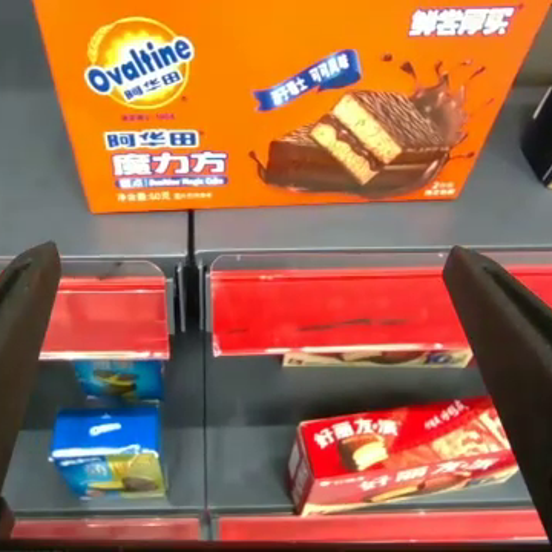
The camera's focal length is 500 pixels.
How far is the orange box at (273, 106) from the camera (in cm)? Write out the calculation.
Real size ≈ 17.6 cm
Opposite edges: (62, 106), (499, 106)
Size in the image = 499 - 62 = 437 px
Depth = focal length · real size / size in the image = 500 · 17.6 / 437 = 20.1 cm
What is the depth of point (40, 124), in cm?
28.9
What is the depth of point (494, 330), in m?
0.102
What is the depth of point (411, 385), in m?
0.626
